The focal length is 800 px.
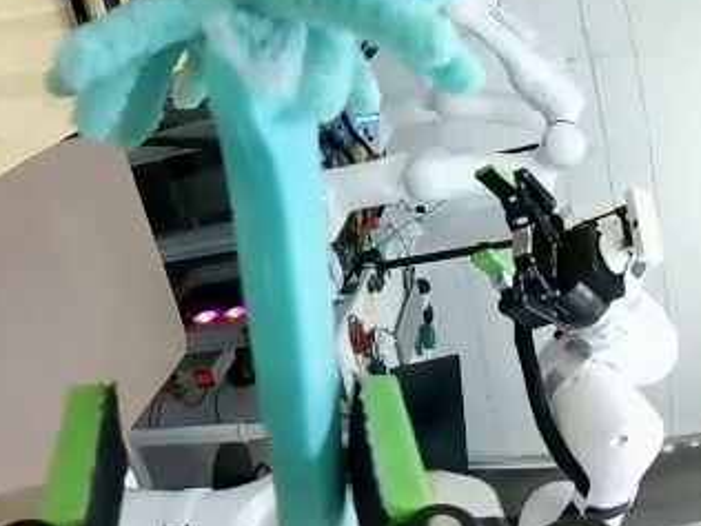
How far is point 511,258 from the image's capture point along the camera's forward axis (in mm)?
752

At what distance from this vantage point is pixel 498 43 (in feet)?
5.738

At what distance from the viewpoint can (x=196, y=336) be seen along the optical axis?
212.3 centimetres

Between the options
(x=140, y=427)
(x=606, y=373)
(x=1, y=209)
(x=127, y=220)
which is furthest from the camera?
(x=140, y=427)

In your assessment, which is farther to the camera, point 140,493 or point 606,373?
point 140,493

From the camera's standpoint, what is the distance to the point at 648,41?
121.38 inches

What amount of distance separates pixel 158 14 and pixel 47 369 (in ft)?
2.333

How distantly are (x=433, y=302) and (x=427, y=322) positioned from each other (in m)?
0.451

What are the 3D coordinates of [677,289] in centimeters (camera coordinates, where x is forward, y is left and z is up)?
(353.2, -151.8, -13.1)

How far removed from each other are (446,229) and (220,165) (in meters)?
0.928

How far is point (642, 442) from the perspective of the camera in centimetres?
76.7

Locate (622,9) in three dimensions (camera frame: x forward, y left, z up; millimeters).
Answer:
(3047, -1124, 1002)

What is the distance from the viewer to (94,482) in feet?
0.388

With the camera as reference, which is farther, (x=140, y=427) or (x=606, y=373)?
(x=140, y=427)

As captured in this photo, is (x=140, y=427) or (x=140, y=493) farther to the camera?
(x=140, y=427)

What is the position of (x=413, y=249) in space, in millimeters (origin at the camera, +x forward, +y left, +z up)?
(2749, -217, 44)

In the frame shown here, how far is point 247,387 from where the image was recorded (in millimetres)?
3307

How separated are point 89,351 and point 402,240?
6.488 ft

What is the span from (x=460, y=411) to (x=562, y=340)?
5.018ft

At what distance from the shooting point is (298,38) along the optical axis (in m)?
0.112

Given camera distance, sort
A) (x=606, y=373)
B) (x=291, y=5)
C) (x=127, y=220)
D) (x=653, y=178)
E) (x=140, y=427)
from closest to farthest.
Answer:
(x=291, y=5) → (x=606, y=373) → (x=127, y=220) → (x=140, y=427) → (x=653, y=178)

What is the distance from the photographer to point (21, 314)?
718 millimetres

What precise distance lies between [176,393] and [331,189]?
1138 millimetres
